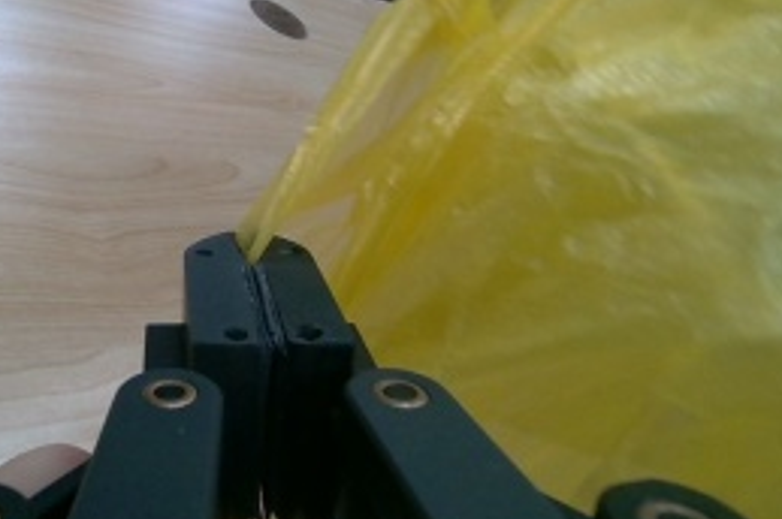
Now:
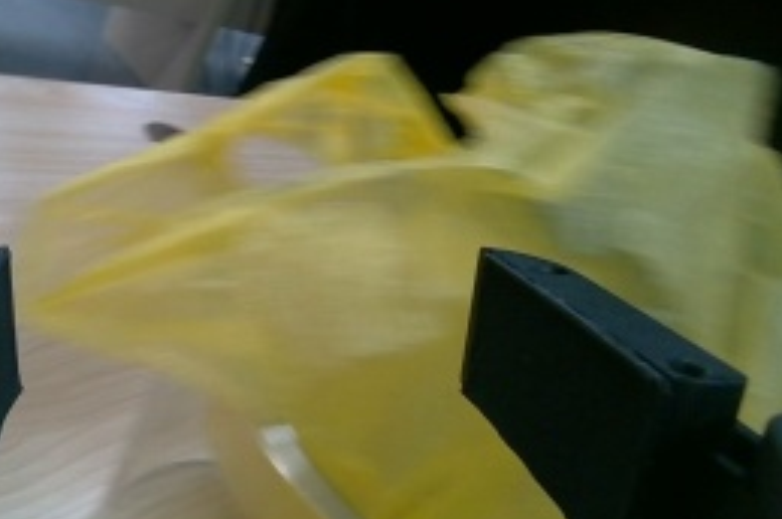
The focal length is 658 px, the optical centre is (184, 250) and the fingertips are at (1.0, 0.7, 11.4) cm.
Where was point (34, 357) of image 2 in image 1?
[123, 247]
